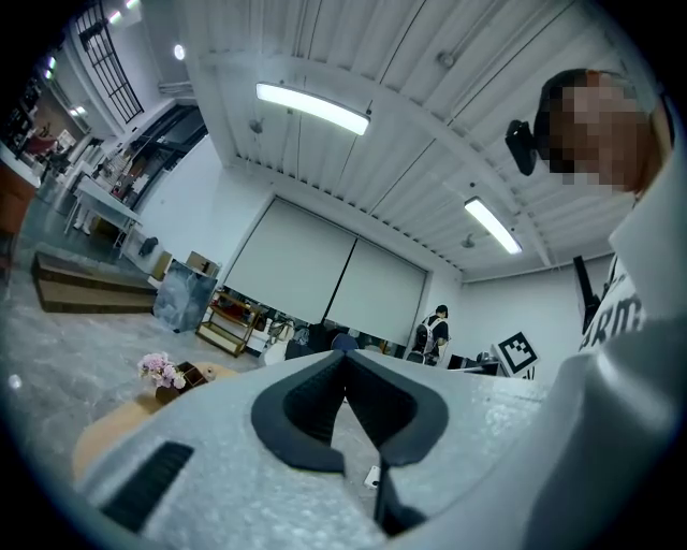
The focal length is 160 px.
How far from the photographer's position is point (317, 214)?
9.792 feet

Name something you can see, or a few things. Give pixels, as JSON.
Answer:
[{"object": "flowers", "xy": [162, 371]}]

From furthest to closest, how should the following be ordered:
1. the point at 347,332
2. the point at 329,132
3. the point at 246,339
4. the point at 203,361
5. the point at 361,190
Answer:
1. the point at 347,332
2. the point at 361,190
3. the point at 246,339
4. the point at 329,132
5. the point at 203,361

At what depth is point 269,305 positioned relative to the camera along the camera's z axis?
2.505m

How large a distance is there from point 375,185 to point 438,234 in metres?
1.468

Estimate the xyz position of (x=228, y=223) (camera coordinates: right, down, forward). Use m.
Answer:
(-1.945, -0.779, 2.340)

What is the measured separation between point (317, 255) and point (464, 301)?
3569mm

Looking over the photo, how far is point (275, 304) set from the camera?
2534 millimetres

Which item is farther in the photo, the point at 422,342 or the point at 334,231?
the point at 334,231

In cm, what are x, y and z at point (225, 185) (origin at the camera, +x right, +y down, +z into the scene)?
(-219.4, -158.6, 242.8)

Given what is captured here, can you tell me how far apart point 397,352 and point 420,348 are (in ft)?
3.240

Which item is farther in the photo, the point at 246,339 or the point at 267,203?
the point at 267,203

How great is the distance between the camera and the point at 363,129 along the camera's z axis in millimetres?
1191

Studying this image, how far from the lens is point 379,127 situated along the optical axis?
55.07 inches

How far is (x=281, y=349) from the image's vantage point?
6.558 feet

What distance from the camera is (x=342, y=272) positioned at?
2967 millimetres

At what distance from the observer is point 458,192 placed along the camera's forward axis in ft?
5.682

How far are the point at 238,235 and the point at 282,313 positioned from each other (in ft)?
4.861
